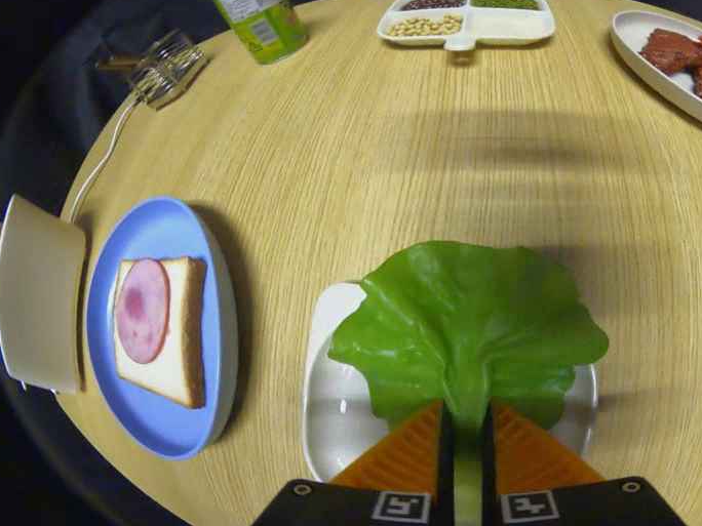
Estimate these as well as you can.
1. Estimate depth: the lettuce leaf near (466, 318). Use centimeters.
13.3 centimeters.
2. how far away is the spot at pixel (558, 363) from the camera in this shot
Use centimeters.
11.7 centimeters.
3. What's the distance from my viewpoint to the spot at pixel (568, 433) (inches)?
4.4 inches.
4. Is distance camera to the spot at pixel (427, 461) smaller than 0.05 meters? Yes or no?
No.
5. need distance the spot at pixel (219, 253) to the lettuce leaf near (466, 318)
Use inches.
6.0 inches.
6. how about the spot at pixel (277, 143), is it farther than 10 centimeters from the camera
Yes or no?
Yes.
